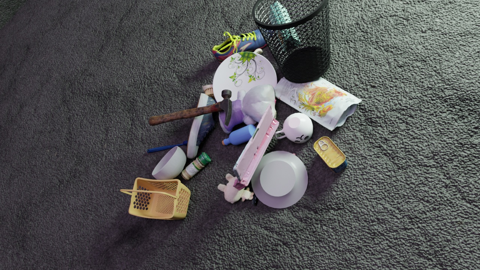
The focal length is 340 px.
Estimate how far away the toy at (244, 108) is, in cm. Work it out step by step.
Edge pixels: (218, 117), (275, 98)
Real size parallel to the image plane ≈ 19.7 cm
Size in the image = √((275 − 218)² + (117 − 98)²) = 60 px
Depth = focal length × real size ÷ size in the image = 340 × 19.7 ÷ 60 = 111.6 cm
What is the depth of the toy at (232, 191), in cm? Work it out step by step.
Edge pixels: (225, 175), (251, 199)
Real size parallel to the image plane ≈ 11.0 cm
Size in the image = √((251 − 225)² + (199 − 175)²) = 35 px
Depth = focal length × real size ÷ size in the image = 340 × 11.0 ÷ 35 = 106.9 cm
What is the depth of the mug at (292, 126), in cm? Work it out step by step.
Edge pixels: (275, 132), (312, 132)
Real size parallel to the image plane ≈ 11.5 cm
Size in the image = 312 − 275 = 37 px
Depth = focal length × real size ÷ size in the image = 340 × 11.5 ÷ 37 = 105.7 cm
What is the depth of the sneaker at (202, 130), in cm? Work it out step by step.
Edge pixels: (210, 97), (193, 158)
Real size parallel to the image plane ≈ 22.5 cm
Size in the image = √((210 − 193)² + (158 − 97)²) = 63 px
Depth = focal length × real size ÷ size in the image = 340 × 22.5 ÷ 63 = 121.4 cm
